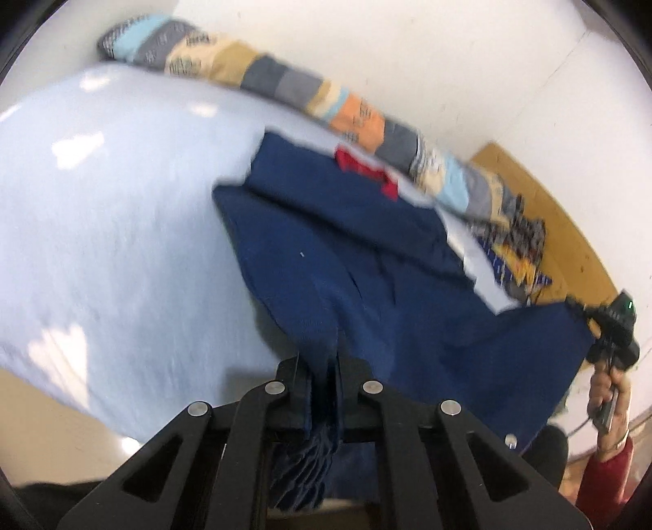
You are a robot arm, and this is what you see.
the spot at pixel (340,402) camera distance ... 7.4 cm
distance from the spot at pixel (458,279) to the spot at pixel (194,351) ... 48.6 cm
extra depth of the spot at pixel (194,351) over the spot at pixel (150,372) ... 2.9 cm
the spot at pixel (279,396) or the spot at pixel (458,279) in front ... the spot at pixel (279,396)
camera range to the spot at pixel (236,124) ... 43.5 cm
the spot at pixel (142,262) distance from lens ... 18.6 cm
